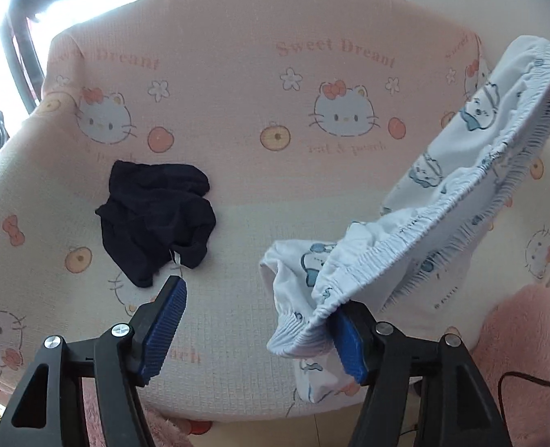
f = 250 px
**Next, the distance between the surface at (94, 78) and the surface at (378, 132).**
About 29.2 inches, straight-line.

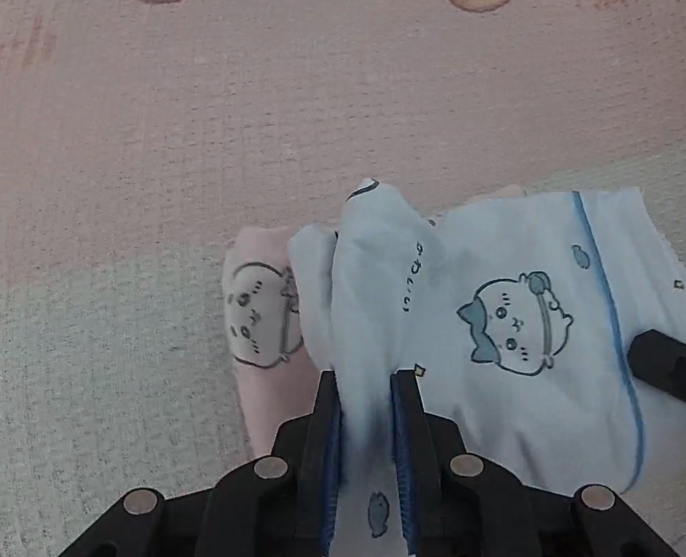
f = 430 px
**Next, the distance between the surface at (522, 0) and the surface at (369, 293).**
About 11.0 inches, straight-line.

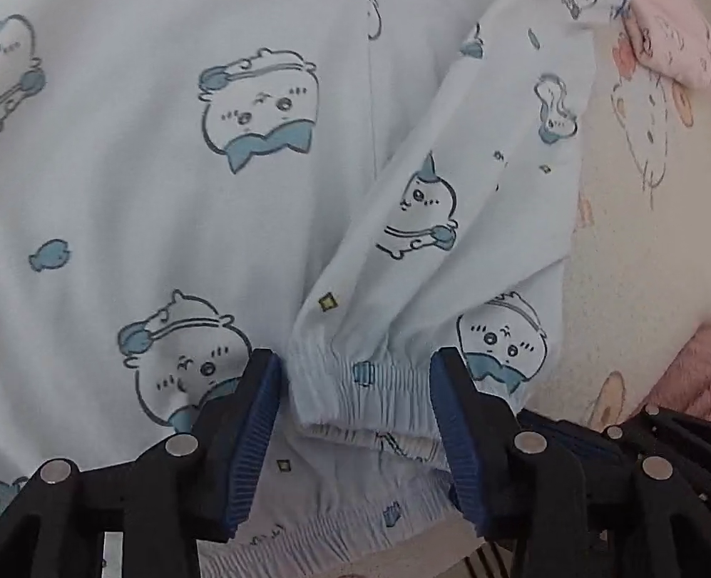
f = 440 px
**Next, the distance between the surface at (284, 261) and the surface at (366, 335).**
About 1.4 inches, straight-line.

